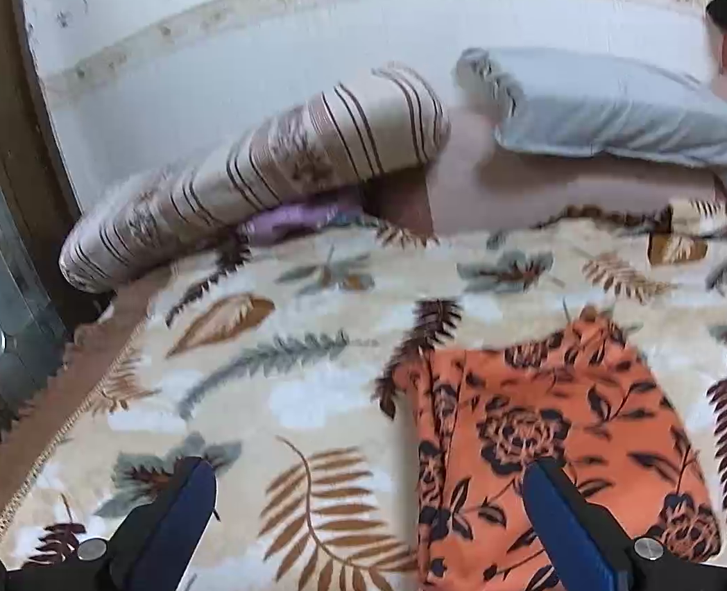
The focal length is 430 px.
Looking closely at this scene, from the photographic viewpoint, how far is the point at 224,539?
0.969 ft

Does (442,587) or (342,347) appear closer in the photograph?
(442,587)

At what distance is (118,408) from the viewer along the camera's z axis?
46.5cm

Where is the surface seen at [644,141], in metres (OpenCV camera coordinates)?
(0.489, -0.288, 0.600)

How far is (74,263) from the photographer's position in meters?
0.69

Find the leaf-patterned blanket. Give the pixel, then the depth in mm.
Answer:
(297, 354), 509 mm

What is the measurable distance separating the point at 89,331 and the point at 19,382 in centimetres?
41.0

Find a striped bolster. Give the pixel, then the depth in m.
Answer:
(257, 173), 0.612 m

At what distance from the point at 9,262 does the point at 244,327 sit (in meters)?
0.74

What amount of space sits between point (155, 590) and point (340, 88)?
0.70 meters

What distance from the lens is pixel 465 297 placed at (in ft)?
1.83

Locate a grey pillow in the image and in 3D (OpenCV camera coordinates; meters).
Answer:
(610, 111), at (0.406, -0.321, 0.579)

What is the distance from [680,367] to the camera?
39.4 centimetres

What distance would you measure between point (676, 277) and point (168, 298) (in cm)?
83.8

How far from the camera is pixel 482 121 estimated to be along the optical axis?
0.74m

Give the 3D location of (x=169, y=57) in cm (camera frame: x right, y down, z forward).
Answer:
(-48.8, -62.3, 88.8)

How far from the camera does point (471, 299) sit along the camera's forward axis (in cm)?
55.7

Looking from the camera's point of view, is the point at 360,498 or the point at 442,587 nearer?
the point at 442,587

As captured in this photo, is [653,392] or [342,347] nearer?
[653,392]

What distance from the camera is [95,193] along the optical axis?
1057 mm
